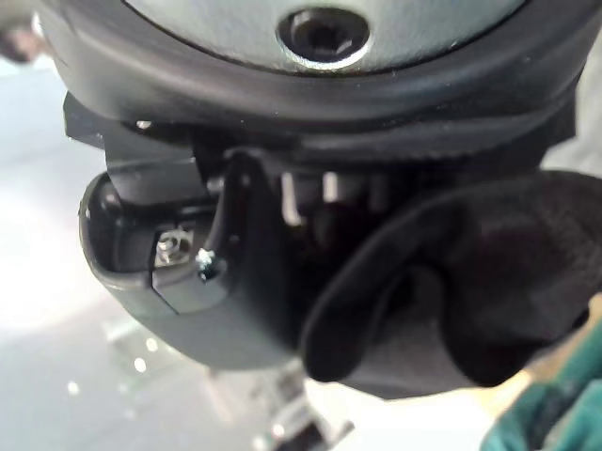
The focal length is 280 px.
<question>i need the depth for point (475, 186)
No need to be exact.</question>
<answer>It's about 3 in away.</answer>
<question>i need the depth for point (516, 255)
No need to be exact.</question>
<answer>It's about 3 in away.</answer>
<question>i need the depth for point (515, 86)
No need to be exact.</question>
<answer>It's about 2 in away.</answer>
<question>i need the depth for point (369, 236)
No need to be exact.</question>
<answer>It's about 3 in away.</answer>
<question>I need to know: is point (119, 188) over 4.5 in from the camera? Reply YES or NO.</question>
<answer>NO</answer>
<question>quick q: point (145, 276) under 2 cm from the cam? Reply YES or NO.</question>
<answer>NO</answer>
